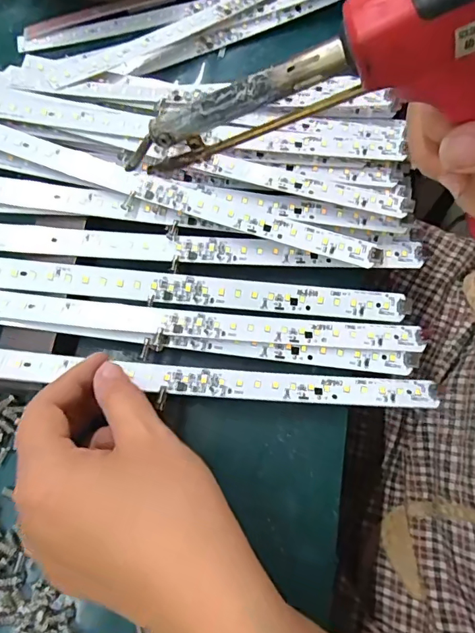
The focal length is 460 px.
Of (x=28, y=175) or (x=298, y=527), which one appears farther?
(x=28, y=175)

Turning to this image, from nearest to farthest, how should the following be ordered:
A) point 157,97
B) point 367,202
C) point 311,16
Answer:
point 367,202 < point 157,97 < point 311,16

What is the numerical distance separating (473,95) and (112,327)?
20.8 cm

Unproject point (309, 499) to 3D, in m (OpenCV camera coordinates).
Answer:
(0.039, 0.098, 0.248)

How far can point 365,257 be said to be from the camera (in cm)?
26.9

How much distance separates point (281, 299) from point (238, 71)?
196 mm

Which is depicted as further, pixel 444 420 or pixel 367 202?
pixel 444 420

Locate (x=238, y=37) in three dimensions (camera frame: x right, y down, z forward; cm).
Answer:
(0.1, -21.5, 34.6)

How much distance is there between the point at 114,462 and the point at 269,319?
0.119 metres

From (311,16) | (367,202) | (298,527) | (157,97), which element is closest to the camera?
(298,527)

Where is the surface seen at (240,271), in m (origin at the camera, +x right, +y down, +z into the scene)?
(0.002, -0.028, 0.281)

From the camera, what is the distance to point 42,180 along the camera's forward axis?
11.26 inches

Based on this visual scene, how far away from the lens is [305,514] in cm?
24.6

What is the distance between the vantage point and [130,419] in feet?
0.683

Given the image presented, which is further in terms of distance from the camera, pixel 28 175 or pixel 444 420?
pixel 444 420

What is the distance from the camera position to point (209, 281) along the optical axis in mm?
275

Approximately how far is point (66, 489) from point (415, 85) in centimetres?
20.3

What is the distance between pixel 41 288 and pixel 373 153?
217mm

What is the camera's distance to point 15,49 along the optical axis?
14.11 inches

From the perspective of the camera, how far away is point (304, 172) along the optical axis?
285 mm

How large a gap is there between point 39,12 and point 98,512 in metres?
0.398

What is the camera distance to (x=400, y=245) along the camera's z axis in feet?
0.925

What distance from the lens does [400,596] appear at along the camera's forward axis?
1.099ft
